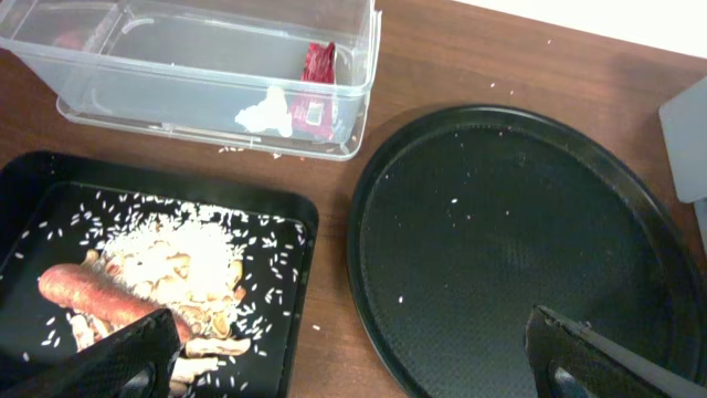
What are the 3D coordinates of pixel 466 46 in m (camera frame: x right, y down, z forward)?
(0.160, -0.219, 0.510)

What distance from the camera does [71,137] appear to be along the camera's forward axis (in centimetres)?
36.7

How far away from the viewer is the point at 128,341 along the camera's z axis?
0.075 metres

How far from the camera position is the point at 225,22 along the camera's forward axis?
46.6cm

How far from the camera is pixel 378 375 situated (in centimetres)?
30.8

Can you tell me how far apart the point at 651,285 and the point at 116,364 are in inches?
18.83

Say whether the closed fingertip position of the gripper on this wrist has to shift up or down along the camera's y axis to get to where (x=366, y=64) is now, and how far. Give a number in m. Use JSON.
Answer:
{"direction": "up", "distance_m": 0.157}

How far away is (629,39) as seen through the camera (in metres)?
0.564

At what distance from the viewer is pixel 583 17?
0.545 meters

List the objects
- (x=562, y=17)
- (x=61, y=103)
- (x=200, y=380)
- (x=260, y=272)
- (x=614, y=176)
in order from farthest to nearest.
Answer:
1. (x=562, y=17)
2. (x=614, y=176)
3. (x=61, y=103)
4. (x=260, y=272)
5. (x=200, y=380)

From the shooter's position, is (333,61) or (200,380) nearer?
(200,380)

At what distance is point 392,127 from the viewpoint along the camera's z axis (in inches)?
16.87

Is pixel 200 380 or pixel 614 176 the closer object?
pixel 200 380

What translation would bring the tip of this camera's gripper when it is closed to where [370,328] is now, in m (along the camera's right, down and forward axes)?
(0.015, 0.076, 0.210)

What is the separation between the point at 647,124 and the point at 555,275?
0.981 feet

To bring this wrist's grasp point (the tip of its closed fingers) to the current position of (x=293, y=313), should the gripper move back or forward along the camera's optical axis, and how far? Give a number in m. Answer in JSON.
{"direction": "forward", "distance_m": 0.223}

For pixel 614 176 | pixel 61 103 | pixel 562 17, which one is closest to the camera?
pixel 61 103

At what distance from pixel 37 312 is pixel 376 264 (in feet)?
0.948

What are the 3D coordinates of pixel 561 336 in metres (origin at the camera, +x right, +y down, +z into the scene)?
(0.047, 0.031, 0.080)

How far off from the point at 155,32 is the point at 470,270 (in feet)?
1.532

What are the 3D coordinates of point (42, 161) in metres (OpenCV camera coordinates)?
(-0.283, -0.035, 0.322)

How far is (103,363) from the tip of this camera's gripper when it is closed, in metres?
0.055

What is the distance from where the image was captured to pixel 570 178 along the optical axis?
1.395 ft

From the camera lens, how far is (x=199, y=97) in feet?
1.072

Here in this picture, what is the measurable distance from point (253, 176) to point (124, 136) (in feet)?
0.471

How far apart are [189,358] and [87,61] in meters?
0.254

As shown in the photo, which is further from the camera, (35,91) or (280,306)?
(35,91)
